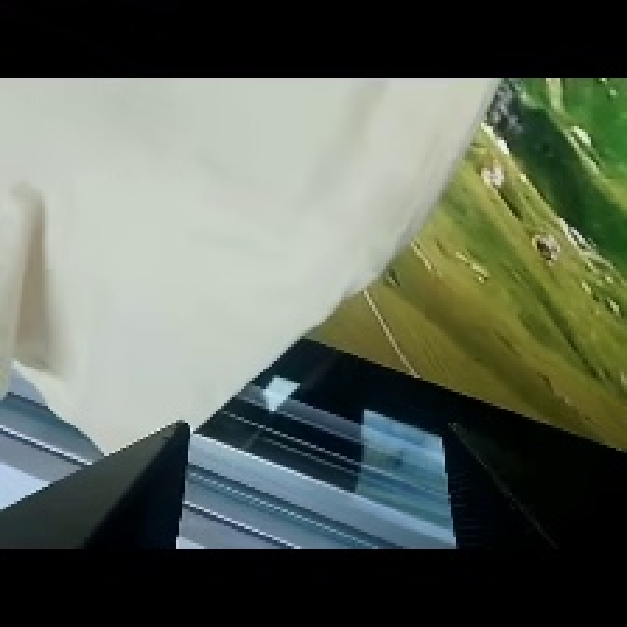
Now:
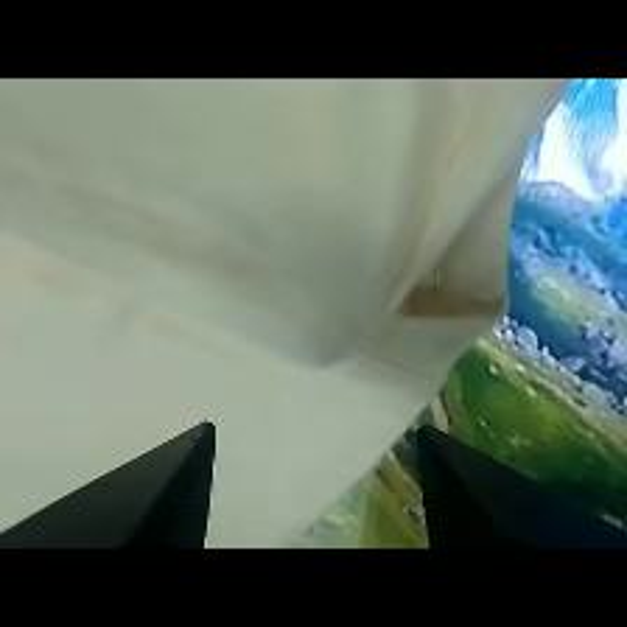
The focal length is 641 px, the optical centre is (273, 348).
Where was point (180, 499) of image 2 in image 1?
on the gripper
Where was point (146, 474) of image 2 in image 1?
on the gripper
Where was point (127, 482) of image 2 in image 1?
on the gripper
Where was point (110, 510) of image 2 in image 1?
on the gripper
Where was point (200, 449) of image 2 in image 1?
on the gripper
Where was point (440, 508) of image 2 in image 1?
on the gripper
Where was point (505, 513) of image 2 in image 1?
on the gripper
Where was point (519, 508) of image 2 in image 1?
on the gripper
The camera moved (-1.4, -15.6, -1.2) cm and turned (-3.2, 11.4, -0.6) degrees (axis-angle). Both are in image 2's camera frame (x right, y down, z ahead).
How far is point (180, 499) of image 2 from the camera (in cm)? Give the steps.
Match in image 1: it moves with the camera, so can't triangulate
Depth: about 14.4 cm
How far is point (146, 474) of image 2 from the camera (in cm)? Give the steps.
Match in image 1: it moves with the camera, so can't triangulate
Depth: about 13.2 cm
